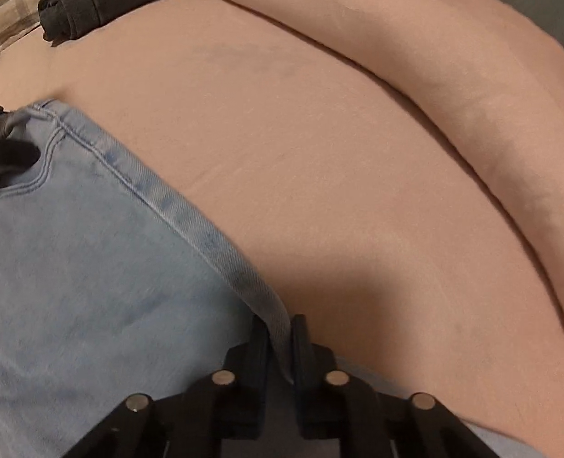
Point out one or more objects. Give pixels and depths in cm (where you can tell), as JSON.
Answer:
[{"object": "pink bed", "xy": [349, 161], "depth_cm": 16.4}, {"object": "plaid pillow", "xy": [10, 11]}]

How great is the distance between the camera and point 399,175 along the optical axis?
165 mm

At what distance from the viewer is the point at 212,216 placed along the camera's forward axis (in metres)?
0.140

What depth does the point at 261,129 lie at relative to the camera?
169 mm

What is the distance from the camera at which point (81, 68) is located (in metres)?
0.200

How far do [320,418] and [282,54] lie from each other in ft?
0.841

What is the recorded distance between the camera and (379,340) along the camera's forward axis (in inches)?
4.73

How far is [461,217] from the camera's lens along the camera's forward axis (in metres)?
0.157

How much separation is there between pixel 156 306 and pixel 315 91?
0.586 feet

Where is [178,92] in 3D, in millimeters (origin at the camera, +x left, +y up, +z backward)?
(77, 104, -182)

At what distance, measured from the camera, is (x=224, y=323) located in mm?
110

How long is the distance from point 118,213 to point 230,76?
0.137 metres

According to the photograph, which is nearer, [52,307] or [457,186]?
[52,307]

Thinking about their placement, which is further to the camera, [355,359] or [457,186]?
[457,186]

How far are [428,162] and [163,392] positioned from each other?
206 millimetres

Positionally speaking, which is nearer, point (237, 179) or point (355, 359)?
point (355, 359)

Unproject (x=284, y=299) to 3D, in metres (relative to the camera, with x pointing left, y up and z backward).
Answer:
(-0.001, -0.032, -0.124)

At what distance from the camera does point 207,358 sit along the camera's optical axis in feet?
0.340
